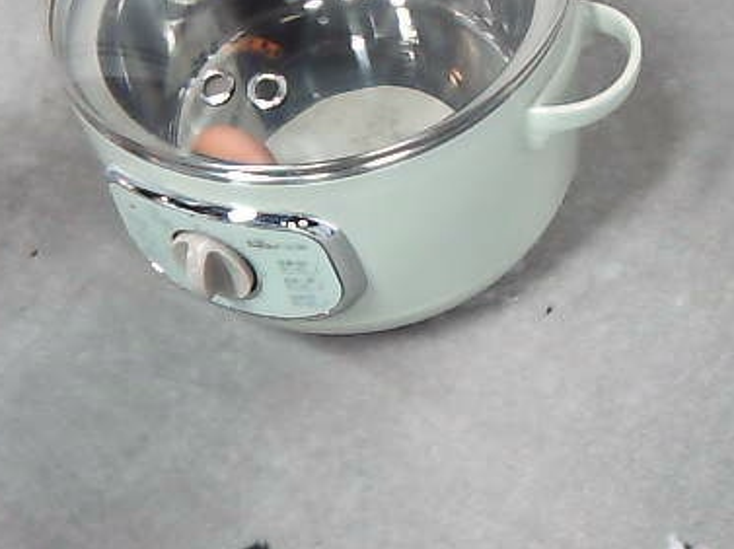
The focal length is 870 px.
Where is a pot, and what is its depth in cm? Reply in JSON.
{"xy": [411, 222], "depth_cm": 37.8}
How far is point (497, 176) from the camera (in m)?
0.385
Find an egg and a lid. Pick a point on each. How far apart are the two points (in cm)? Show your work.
Egg: pixel (232, 145), depth ≈ 43.0 cm
Lid: pixel (314, 32), depth ≈ 48.5 cm
Gap in the image plane ≈ 8.3 cm
Depth gap = 48.5 − 43.0 = 5.5 cm
Distance = √(gap in the image plane² + depth gap²) = √(8.3² + 5.5²) = 10.0 cm
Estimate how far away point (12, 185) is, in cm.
53.2
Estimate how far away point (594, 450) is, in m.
0.430
